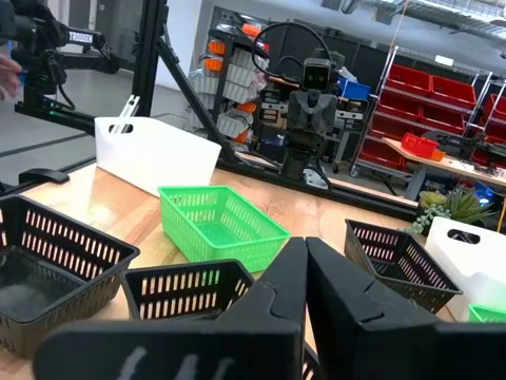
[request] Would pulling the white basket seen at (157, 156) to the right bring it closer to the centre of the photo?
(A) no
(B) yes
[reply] B
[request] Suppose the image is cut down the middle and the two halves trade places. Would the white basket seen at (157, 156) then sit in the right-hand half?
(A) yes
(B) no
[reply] A
